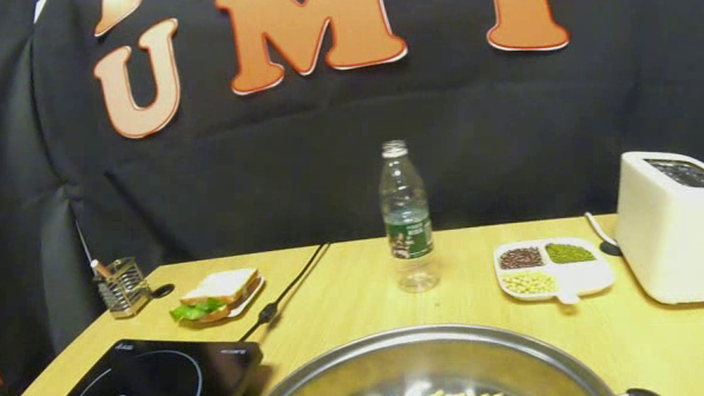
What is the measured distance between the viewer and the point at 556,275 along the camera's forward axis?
1.377 ft

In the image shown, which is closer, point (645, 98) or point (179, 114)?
point (645, 98)

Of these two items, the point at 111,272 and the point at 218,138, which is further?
the point at 218,138

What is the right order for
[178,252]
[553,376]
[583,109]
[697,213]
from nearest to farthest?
[553,376] < [697,213] < [583,109] < [178,252]

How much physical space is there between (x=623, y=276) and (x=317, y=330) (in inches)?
16.30

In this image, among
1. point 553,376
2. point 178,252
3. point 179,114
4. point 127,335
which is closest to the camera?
point 553,376

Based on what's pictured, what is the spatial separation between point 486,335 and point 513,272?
21.7cm

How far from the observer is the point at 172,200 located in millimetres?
823

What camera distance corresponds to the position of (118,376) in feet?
1.091

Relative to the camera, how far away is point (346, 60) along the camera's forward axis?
2.122 ft

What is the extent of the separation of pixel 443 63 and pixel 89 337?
2.749 feet

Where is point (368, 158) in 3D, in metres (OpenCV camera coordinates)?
(0.029, -0.085, 0.708)

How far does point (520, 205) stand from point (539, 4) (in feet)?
1.496

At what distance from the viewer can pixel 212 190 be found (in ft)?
2.593

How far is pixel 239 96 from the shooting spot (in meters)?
0.703

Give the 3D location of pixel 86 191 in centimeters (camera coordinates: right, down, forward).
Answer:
(-70.4, -6.4, 82.6)

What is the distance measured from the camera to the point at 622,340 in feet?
0.947

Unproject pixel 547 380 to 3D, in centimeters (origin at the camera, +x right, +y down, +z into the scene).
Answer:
(14.0, 14.5, 21.6)

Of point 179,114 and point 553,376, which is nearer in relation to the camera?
point 553,376

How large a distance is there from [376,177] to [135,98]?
0.593 meters

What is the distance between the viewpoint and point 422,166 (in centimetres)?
69.5

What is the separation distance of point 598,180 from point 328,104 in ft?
1.793

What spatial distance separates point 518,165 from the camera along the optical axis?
664 mm
